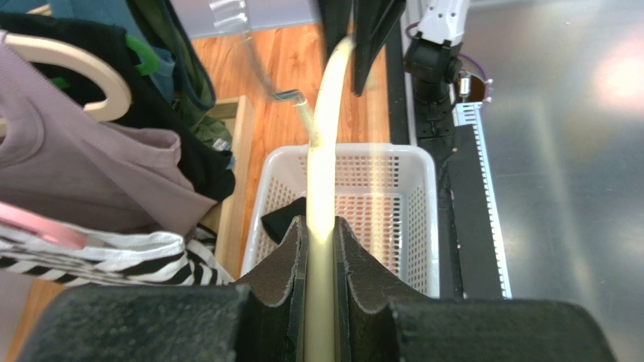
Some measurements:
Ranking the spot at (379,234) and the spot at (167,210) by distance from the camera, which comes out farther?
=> the spot at (379,234)
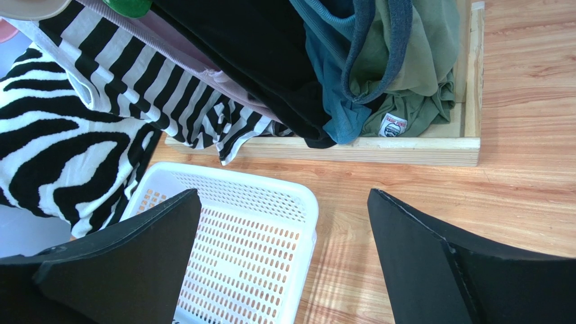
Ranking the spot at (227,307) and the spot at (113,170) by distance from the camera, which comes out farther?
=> the spot at (113,170)
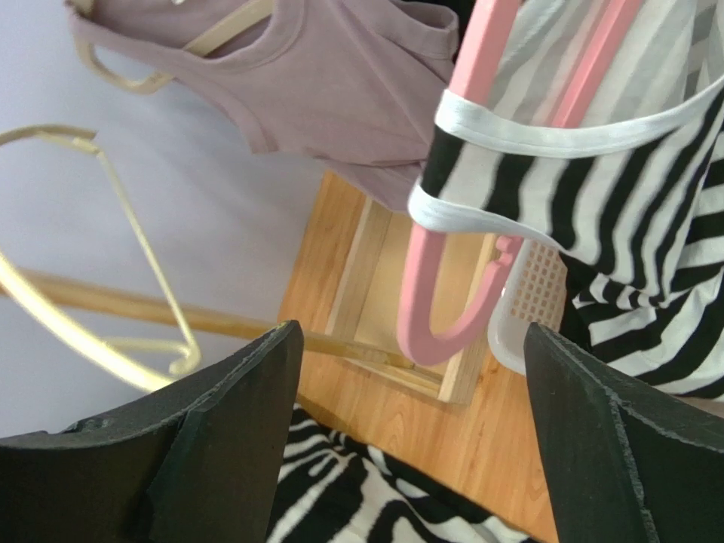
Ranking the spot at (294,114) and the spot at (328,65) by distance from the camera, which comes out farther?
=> the spot at (294,114)
